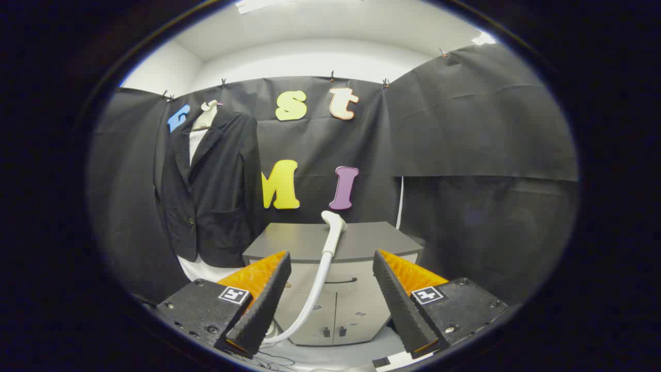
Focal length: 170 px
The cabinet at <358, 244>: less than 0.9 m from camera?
Yes
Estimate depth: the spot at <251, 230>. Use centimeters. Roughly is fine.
51 cm
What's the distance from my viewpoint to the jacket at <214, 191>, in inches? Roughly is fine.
17 in
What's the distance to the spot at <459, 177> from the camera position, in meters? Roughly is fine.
0.60 m
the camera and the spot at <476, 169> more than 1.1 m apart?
No
